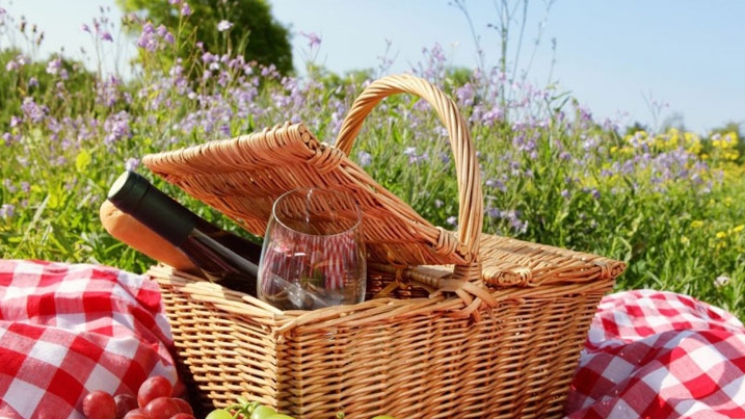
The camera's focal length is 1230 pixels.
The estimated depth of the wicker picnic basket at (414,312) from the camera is 978 mm.
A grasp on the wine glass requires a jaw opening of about 95 mm.
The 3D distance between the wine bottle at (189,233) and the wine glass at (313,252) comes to 127 mm.
